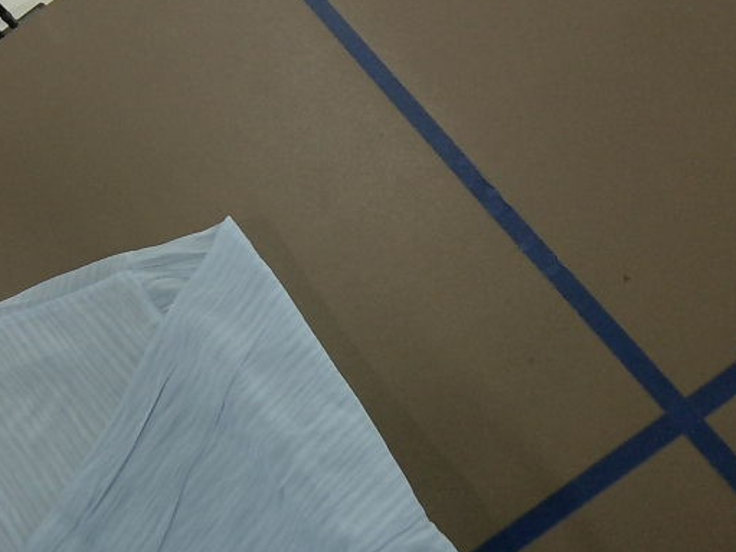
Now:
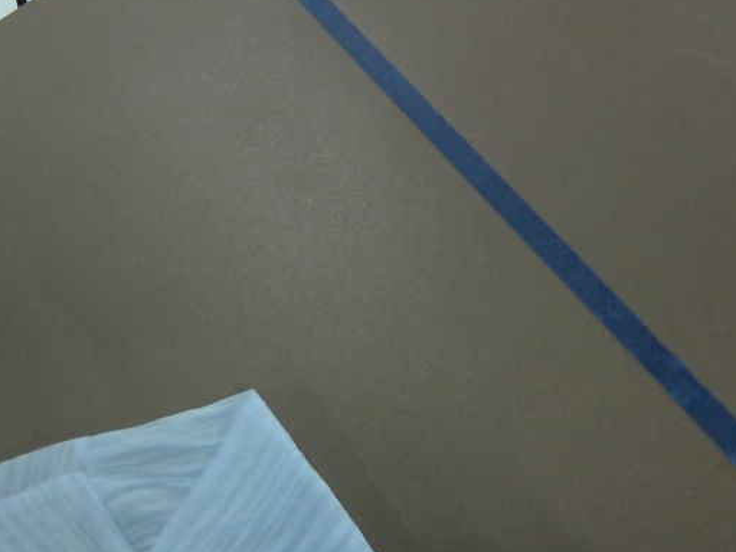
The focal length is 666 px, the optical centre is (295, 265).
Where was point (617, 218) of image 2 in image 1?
[466, 100]
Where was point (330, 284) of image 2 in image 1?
[280, 153]
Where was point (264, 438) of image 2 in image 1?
[234, 244]
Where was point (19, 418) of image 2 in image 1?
[91, 242]
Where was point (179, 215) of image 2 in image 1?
[187, 114]
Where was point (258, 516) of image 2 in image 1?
[230, 287]
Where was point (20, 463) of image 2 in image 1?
[93, 267]
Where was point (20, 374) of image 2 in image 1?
[91, 216]
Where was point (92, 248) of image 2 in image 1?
[133, 138]
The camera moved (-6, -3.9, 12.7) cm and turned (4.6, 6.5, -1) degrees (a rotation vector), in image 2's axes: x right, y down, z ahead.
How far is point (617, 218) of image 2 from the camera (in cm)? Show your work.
Match in image 1: (466, 100)
Lens distortion: small
With the camera's turn undone = (466, 100) rotated by (-4.6, -6.5, 1) degrees = (388, 161)
Disparity in x = 388 - 617 = -229 px
Pixels from centre = 388 - 295 = 93 px
Depth = (focal length * move right - pixels from centre * move ahead) / disparity = (666 * (-6) - 93 * 12.7) / (-229) = (-3996 - 1181.1) / (-229) = -5177.1 / (-229) = 22.6 cm
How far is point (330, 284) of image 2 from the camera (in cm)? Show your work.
Match in image 1: (280, 153)
Lens distortion: small
With the camera's turn undone = (280, 153) rotated by (-4.6, -6.5, 1) degrees = (206, 206)
Disparity in x = 206 - 330 = -124 px
Pixels from centre = 206 - 295 = -89 px
Depth = (focal length * move right - pixels from centre * move ahead) / disparity = (666 * (-6) - (-89) * 12.7) / (-124) = (-3996 - (-1130.3)) / (-124) = -2865.7 / (-124) = 23.1 cm
